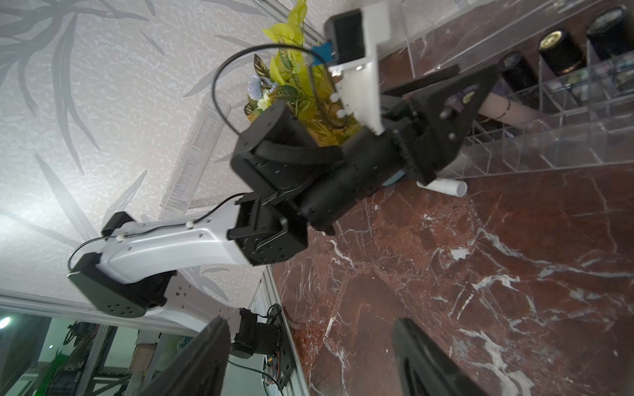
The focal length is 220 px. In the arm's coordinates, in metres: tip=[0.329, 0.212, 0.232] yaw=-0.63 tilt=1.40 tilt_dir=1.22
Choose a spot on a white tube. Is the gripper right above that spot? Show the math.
White tube: at (452, 187)
Where the gripper would land: (547, 380)
Gap right in the image ~ 0.020 m (measured parallel to the ground, though from here the point appears left of the landing spot)
Gap up in the image ~ 0.182 m
Image right, in the arm's axes = (cos(yaw), sin(yaw)) = (cos(-0.63), sin(-0.63)) = (0.808, -0.589)
Image up, in the arm's axes = (-sin(yaw), cos(yaw)) = (0.589, 0.808)
Move = gap right * image right + gap up * image up = 0.020 * (0.808, -0.589) + 0.182 * (0.589, 0.808) = (0.123, 0.135) m
Goal = tip + move = (0.329, 0.212) + (0.123, 0.135) = (0.452, 0.347) m
Distance to move = sqrt(0.123**2 + 0.135**2) = 0.183 m
Lined up (within 0.02 m)? 0.183 >= 0.02, so no
